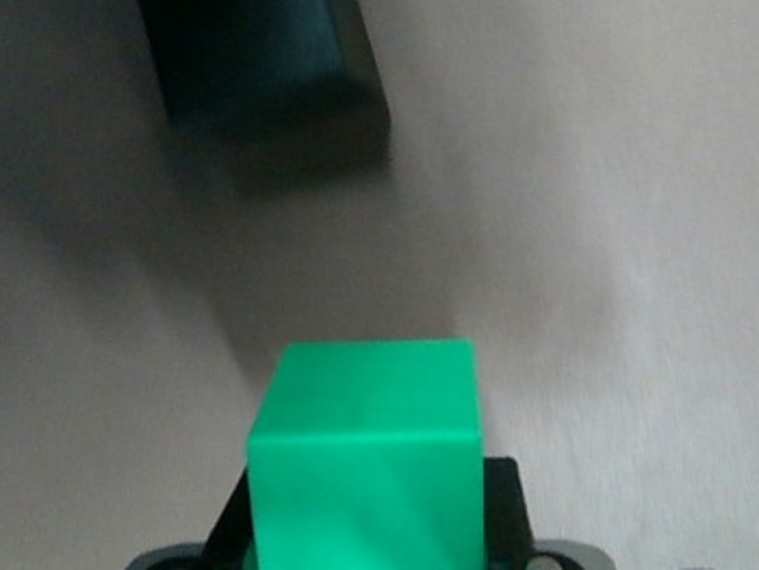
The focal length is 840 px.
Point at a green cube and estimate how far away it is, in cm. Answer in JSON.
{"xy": [369, 486], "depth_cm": 12.3}
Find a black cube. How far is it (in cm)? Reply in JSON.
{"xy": [261, 31], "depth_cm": 15.4}
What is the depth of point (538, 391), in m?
0.193
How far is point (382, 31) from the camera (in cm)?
18.8
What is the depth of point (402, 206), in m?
0.191
